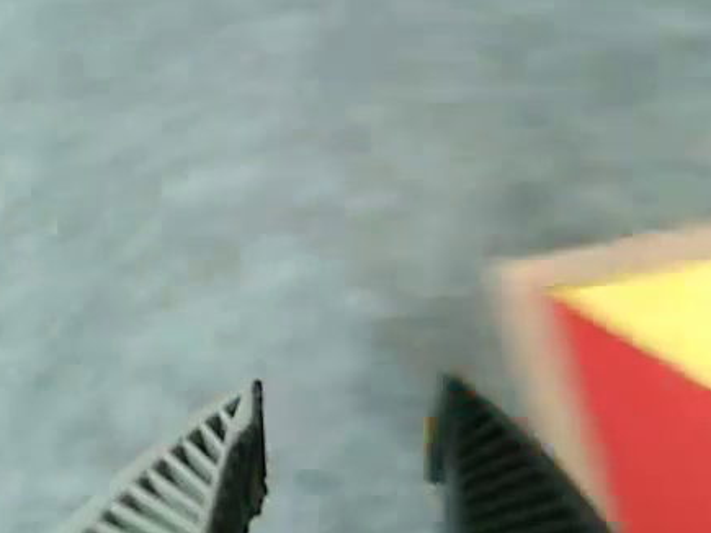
whats closer to the camera point x=306, y=520 or point x=74, y=223
=> point x=306, y=520
Work out how far point x=76, y=192 is from the camera's viewpoint. Roughly is fine.
=> 223 mm
distance from camera to point x=223, y=28? Roughly is fine.
=> 238 mm
What is the direct line distance between point x=530, y=87 and point x=76, y=192? Roughly is fine.
=> 139 mm
For this image, is point x=530, y=87 less than 130 mm away from the camera? (yes/no)
=> no
How far is point x=260, y=365 from where the picture was taken? Roughly is fine.
=> 203 mm
In this picture, how far from the camera is point x=471, y=252? Roughly is fine.
=> 210 mm
